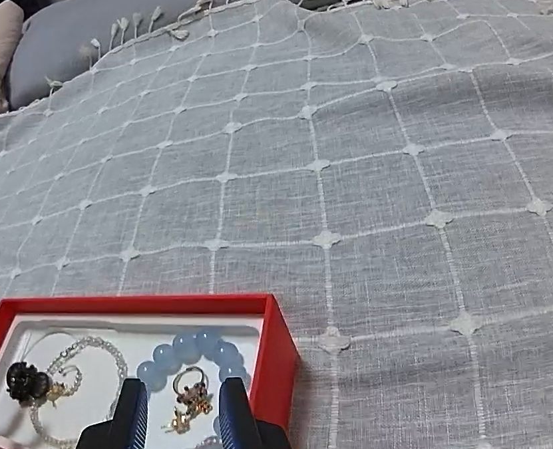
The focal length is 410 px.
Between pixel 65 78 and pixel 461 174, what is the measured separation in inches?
26.67

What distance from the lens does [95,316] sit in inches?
7.92

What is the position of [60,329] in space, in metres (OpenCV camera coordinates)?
(-0.125, 0.060, 0.210)

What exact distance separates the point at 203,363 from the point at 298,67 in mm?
352

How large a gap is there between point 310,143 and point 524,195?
0.546 ft

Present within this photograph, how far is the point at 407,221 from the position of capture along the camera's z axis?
24.6cm

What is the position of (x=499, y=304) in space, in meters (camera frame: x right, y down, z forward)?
(0.120, 0.036, 0.192)

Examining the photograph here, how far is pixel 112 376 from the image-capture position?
182mm

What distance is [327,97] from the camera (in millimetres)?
360

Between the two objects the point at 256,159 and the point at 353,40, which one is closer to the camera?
the point at 256,159

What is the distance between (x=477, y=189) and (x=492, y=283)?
70 millimetres

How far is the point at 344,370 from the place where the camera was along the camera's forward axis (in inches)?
7.63

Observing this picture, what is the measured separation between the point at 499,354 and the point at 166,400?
0.531 ft

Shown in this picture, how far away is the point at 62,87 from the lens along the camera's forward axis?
23.79 inches

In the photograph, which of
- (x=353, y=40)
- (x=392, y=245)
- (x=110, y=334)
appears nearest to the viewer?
(x=110, y=334)

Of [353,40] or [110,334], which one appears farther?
[353,40]

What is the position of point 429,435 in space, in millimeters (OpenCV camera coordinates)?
(74, 90, 160)

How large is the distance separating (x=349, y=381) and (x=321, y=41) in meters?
0.390

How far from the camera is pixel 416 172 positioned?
27.0 cm

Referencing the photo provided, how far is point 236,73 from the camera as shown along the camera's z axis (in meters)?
0.458

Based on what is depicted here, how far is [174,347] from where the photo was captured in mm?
179

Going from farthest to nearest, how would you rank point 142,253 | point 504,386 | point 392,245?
point 142,253, point 392,245, point 504,386

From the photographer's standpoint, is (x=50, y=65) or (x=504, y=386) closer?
(x=504, y=386)
